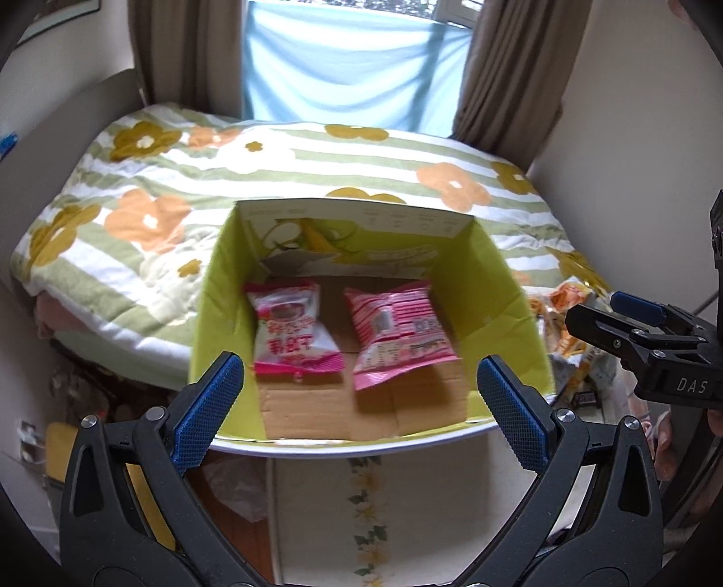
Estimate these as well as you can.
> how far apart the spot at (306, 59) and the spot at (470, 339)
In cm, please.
Best guess: 135.7 centimetres.
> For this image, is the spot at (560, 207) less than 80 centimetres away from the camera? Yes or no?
No.
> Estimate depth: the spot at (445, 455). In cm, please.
It's 26.1 centimetres away.
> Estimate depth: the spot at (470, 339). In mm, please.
332 millimetres or so.
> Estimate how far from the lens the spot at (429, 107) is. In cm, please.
I'd estimate 124.3 centimetres.
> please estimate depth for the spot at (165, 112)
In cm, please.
It's roughly 81.6 centimetres from the lens.
